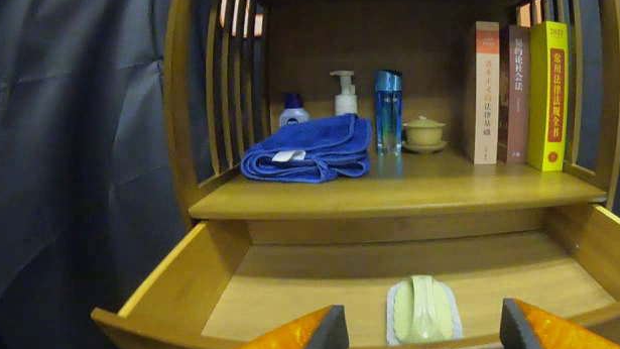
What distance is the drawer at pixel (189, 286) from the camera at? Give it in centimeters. 34.4 cm.
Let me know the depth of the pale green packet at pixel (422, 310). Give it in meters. 0.288 m.
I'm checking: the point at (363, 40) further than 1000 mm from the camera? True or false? False.
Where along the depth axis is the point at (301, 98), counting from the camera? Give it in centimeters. 69.5 cm.
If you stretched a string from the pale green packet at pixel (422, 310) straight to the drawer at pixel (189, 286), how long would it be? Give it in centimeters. 25.9 cm.
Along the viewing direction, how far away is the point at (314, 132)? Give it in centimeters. 51.2 cm.
